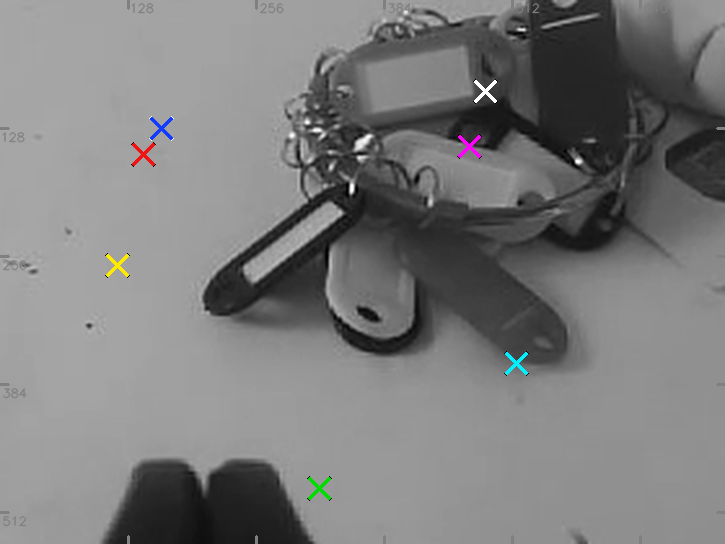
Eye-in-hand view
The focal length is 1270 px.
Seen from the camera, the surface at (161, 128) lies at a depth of 36.0 centimetres.
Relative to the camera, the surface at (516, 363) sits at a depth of 30.7 centimetres.
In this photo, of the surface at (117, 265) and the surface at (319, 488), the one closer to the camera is the surface at (319, 488).
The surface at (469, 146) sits 32.8 centimetres from the camera.
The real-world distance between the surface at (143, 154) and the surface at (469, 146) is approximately 9.1 centimetres.
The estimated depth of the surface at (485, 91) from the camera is 33.3 centimetres.
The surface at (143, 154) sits 35.2 centimetres from the camera.
